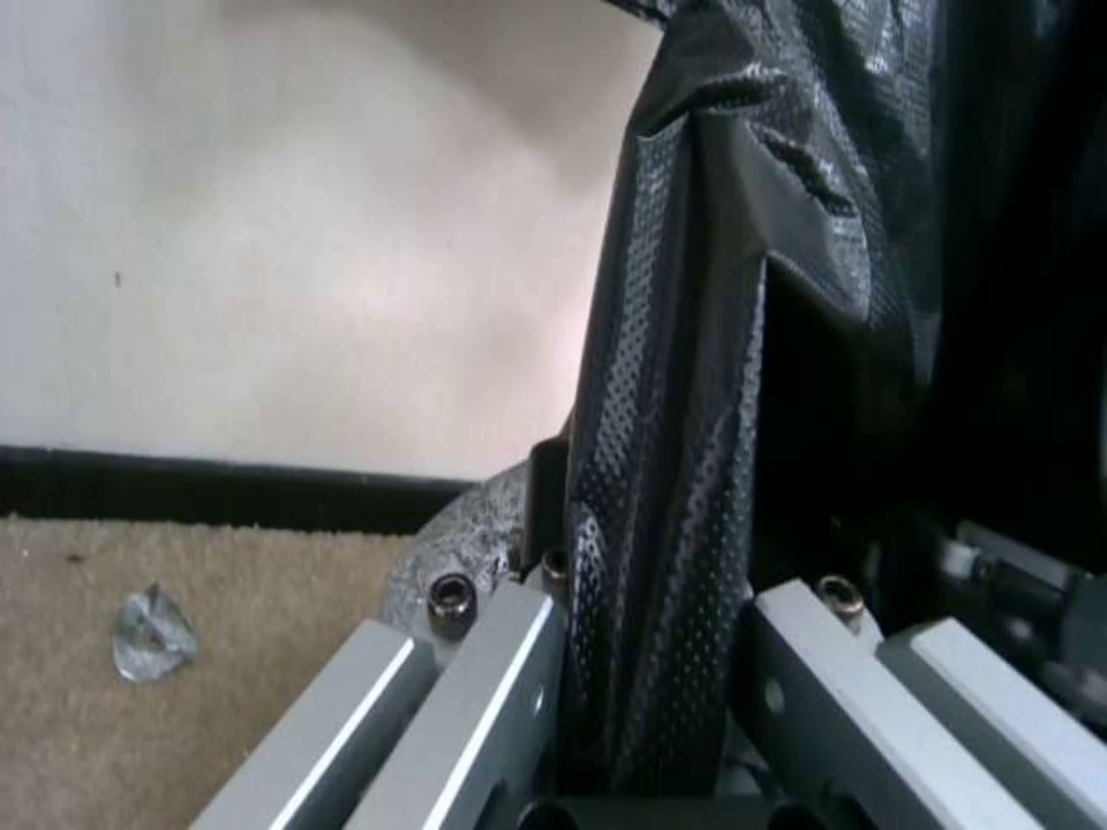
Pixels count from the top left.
<question>I'm curious how long the foil scrap is. Answer in cm.</question>
<answer>6.1 cm</answer>
<question>Give me the depth of the foil scrap. Answer in cm.</question>
<answer>39.9 cm</answer>
